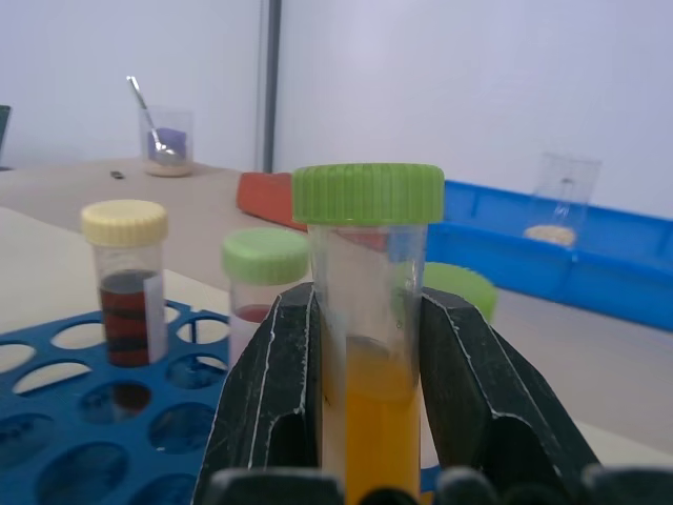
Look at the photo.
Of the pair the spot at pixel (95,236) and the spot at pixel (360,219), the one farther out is the spot at pixel (95,236).
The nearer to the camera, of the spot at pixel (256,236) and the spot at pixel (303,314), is the spot at pixel (303,314).
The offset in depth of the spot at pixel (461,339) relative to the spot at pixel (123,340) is -121 mm.
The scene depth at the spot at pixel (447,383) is 72 mm.
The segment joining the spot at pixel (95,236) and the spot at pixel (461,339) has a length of 165 mm.
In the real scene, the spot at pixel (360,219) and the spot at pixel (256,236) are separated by 104 mm, point to point.
